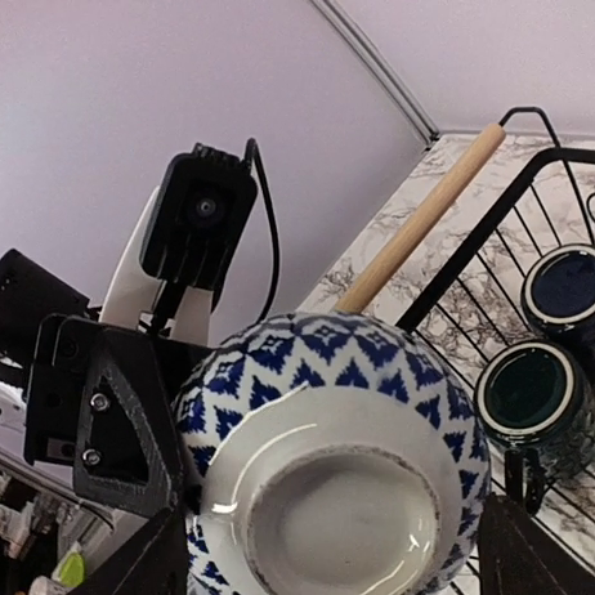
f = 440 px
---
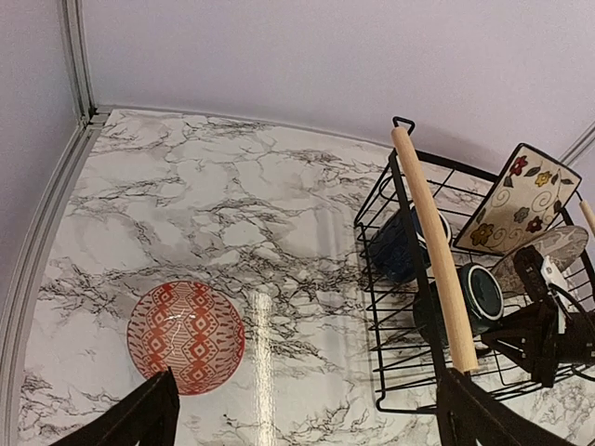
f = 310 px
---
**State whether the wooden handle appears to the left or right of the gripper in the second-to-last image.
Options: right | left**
right

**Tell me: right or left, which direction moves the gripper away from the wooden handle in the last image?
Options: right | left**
left

